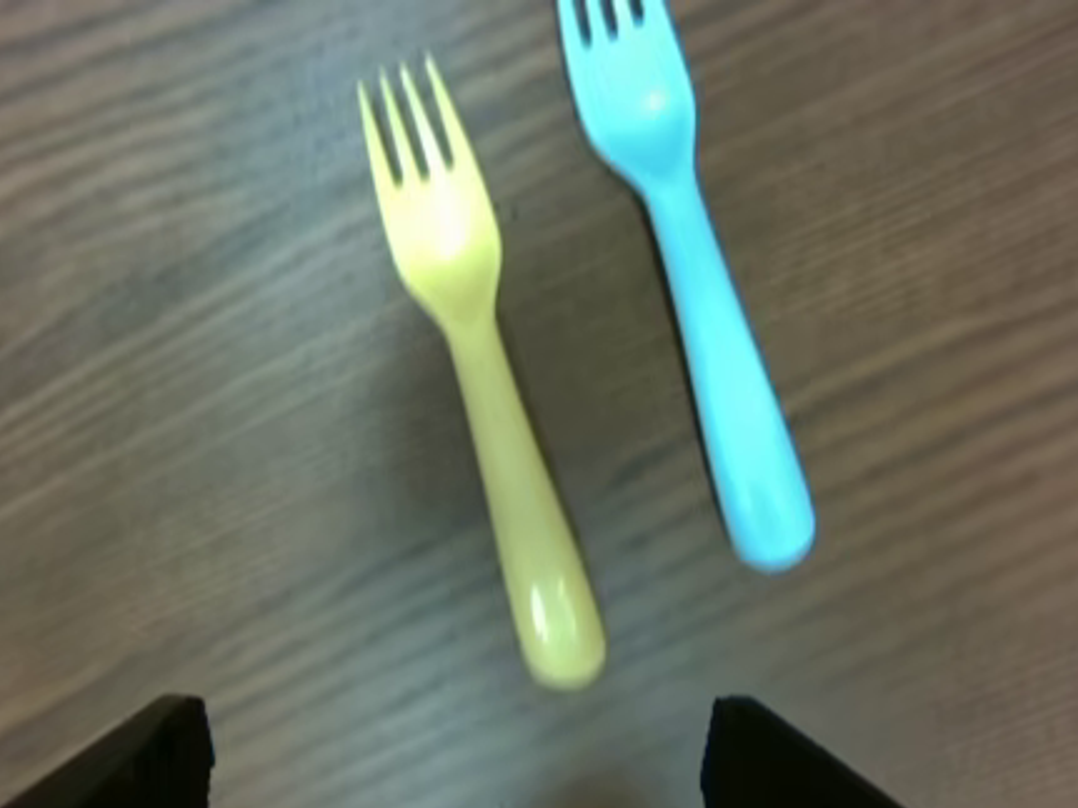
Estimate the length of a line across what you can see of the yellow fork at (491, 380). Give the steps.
Actual size ≈ 14.1 cm
Edge pixels: (419, 161), (589, 679)
Apparent size = √((589 - 419)² + (679 - 161)²) = 545 px
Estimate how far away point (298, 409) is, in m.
0.21
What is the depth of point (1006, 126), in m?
0.19
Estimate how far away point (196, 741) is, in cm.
9.4
